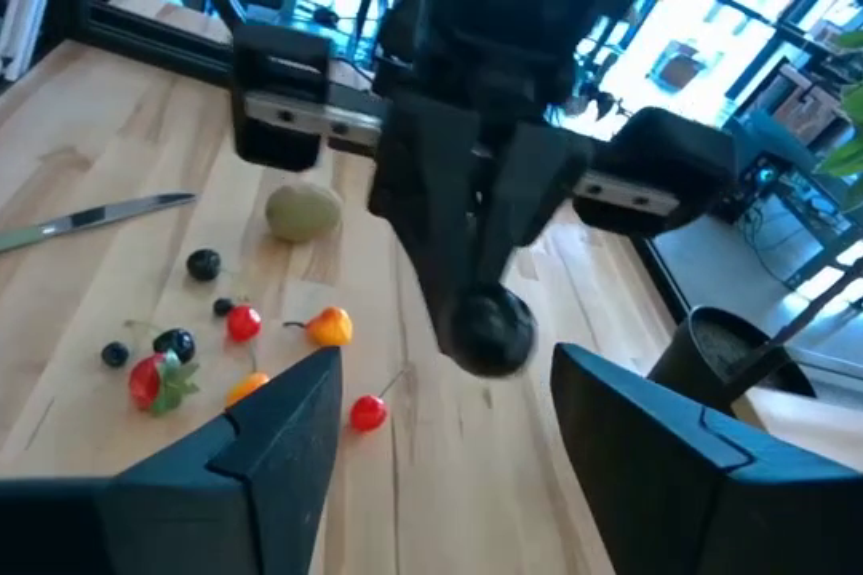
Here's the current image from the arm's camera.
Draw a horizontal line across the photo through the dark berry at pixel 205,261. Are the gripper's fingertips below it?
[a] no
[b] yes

b

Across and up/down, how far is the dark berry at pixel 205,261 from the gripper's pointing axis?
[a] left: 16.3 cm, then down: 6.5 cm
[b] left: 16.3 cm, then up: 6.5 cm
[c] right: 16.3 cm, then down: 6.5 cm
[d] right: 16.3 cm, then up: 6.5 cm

a

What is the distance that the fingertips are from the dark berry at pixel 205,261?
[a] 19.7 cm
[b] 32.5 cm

b

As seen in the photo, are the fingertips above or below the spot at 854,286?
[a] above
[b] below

b

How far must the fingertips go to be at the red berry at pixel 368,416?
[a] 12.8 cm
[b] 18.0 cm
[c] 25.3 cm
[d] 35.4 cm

c

